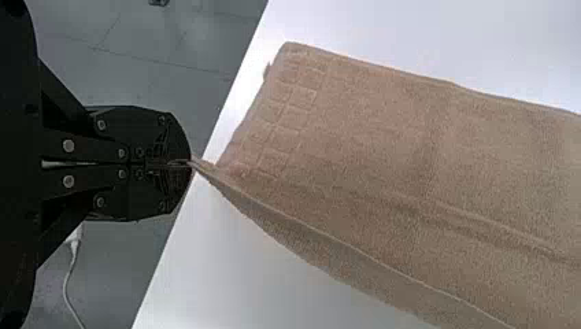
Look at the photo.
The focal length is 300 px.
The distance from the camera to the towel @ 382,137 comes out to 0.324m.
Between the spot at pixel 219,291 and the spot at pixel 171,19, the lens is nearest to the spot at pixel 219,291.
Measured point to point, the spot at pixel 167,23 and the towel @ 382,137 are 1.699m apart.
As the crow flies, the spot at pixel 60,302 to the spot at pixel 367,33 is 1.324m.
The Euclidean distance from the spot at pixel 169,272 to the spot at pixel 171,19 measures 1.729m.
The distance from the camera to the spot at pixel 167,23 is 1.635m.
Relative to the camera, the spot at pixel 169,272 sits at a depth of 0.281m.
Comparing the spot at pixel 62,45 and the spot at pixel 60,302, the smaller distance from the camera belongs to the spot at pixel 60,302.
